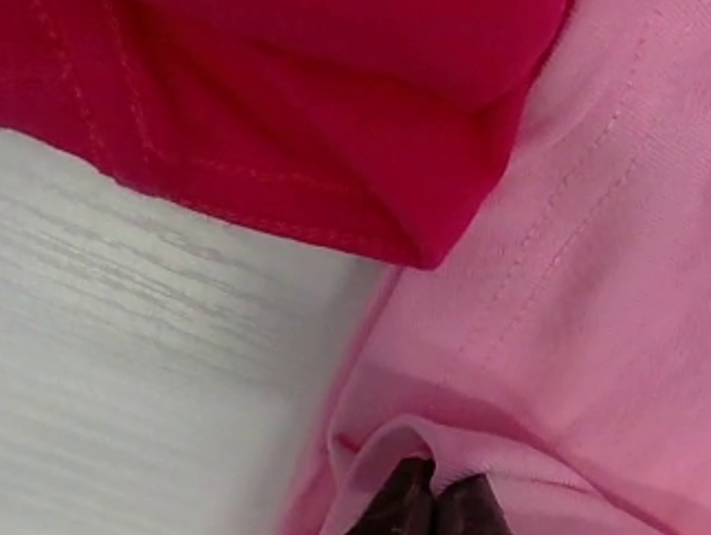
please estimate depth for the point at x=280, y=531 6.4 inches.
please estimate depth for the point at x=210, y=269 5.8 inches.
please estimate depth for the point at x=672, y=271 5.6 inches.
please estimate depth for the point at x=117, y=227 5.7 inches.
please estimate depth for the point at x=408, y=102 4.8 inches.
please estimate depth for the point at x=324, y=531 6.2 inches.
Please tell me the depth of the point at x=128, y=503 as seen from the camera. 6.4 inches.
